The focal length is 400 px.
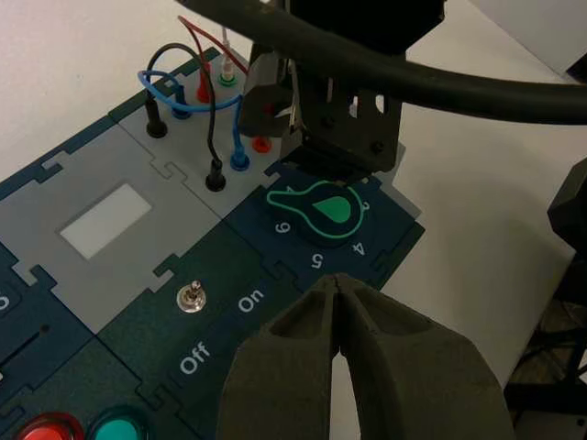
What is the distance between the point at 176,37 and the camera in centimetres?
31.8

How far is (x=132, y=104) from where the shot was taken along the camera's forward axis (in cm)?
28.4

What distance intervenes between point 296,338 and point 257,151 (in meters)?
0.216

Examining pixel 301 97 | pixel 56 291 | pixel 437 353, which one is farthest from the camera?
pixel 56 291

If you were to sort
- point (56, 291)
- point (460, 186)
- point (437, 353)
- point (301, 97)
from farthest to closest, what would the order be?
1. point (460, 186)
2. point (56, 291)
3. point (301, 97)
4. point (437, 353)

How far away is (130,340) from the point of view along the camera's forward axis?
229 mm

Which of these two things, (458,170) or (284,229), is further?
(458,170)

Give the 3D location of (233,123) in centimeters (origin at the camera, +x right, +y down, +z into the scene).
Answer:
(-4.4, -7.1, 29.4)

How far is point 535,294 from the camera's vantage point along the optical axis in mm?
301

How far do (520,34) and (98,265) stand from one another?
543 mm

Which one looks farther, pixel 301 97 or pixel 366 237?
pixel 366 237

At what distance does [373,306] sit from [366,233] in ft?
0.585

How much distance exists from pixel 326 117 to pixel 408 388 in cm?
10.1

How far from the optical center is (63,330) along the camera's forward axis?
0.738ft

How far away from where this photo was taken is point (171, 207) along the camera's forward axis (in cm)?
26.3

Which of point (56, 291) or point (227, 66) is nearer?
point (56, 291)

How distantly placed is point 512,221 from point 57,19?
1.274 feet

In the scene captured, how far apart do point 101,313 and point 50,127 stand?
0.132m

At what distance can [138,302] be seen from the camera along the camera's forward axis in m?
0.238

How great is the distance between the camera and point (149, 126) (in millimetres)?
275

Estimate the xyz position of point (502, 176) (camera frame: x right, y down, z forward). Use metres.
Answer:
(0.181, -0.038, 0.337)

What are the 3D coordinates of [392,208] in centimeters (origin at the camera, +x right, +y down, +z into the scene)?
(7.3, -0.8, 29.3)

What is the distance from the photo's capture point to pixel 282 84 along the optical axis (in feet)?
0.599
